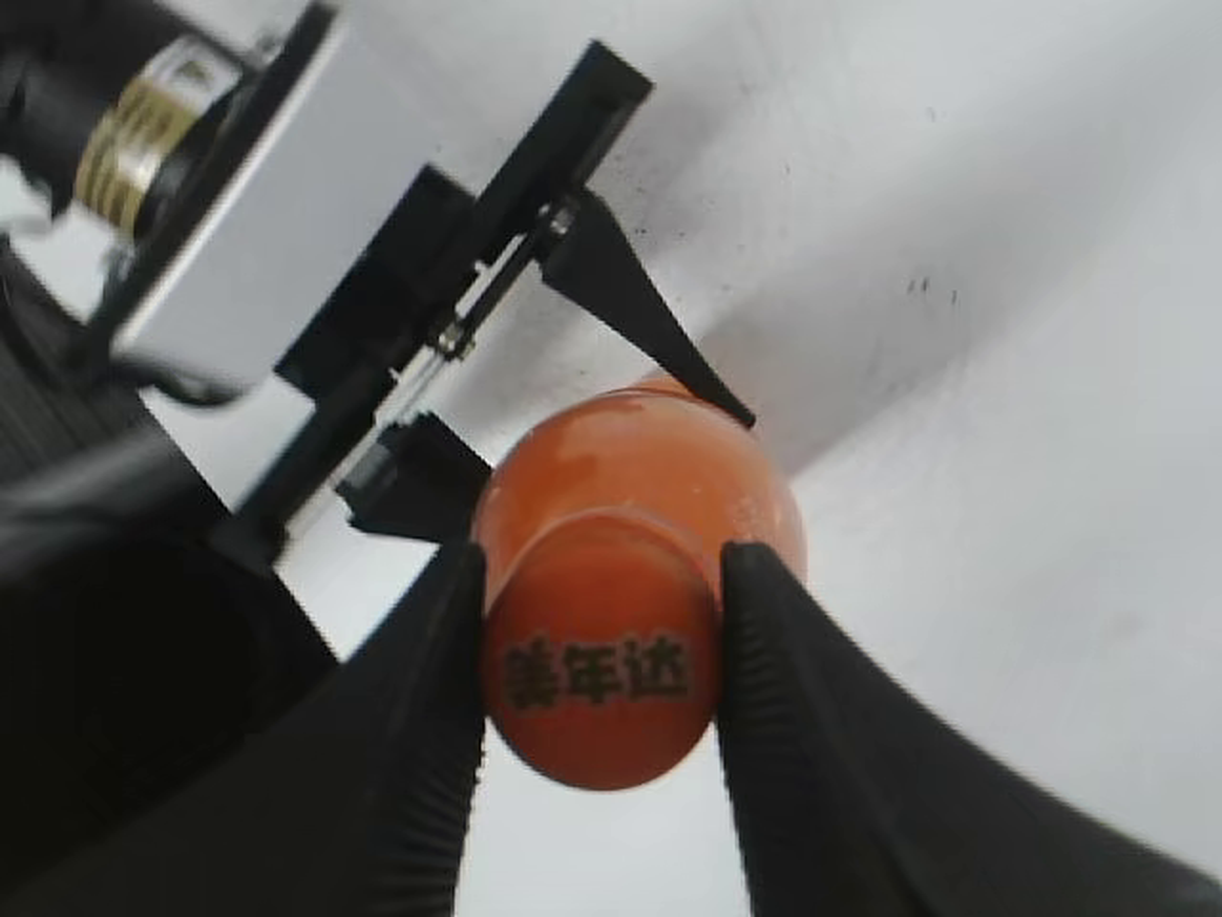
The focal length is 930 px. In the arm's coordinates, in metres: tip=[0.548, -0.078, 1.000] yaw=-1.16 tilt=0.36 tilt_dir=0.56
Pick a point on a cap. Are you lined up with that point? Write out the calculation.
Cap: at (602, 669)
Going straight down, the gripper lands at: (606, 620)
Gap right in the image: about -0.001 m
Gap up in the image: about -0.002 m
Image right, in the arm's axes = (cos(yaw), sin(yaw)) = (cos(-1.16), sin(-1.16)) = (0.399, -0.917)
Image up, in the arm's axes = (-sin(yaw), cos(yaw)) = (0.917, 0.399)
Move = gap right * image right + gap up * image up = -0.001 * (0.399, -0.917) + (-0.002) * (0.917, 0.399) = (-0.002, 0.000) m
New position = tip + move = (0.548, -0.078) + (-0.002, 0.000) = (0.546, -0.078) m
Length of the move = sqrt((-0.002)^2 + 0.000^2) = 0.002 m
Lined up (within 0.02 m)? 0.002 < 0.02, so yes
